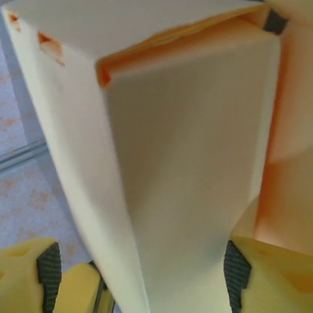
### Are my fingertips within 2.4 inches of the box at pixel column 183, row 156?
Yes

